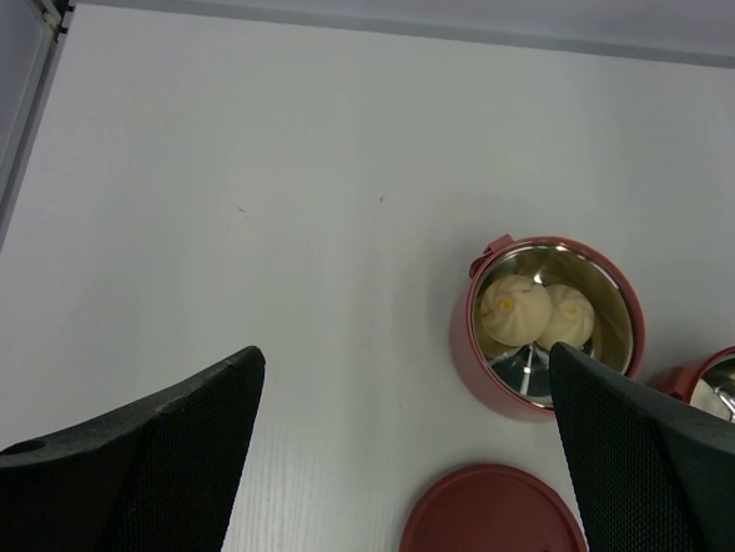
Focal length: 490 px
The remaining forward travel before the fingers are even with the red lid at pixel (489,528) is 19 mm.
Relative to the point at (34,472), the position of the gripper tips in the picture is higher.
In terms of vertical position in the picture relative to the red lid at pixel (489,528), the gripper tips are further up.
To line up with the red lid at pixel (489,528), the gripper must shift right.
